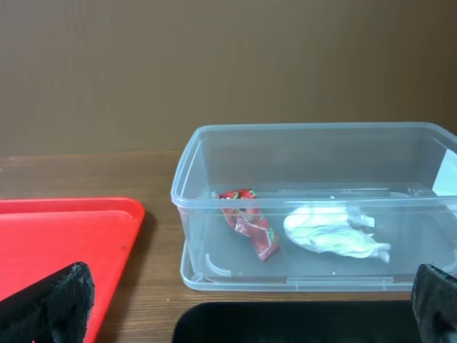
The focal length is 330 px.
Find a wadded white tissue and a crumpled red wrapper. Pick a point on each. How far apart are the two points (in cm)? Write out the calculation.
Wadded white tissue: pixel (332, 229), depth ≈ 30.3 cm
Crumpled red wrapper: pixel (248, 225), depth ≈ 29.7 cm
Gap across the image ≈ 7.7 cm
Depth gap = 30.3 - 29.7 = 0.6 cm
Total distance = √(gap across the image² + depth gap²) = √(7.7² + 0.6²) = 7.7 cm
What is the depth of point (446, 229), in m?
0.302
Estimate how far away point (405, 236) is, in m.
0.309
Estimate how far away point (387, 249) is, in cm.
32.1
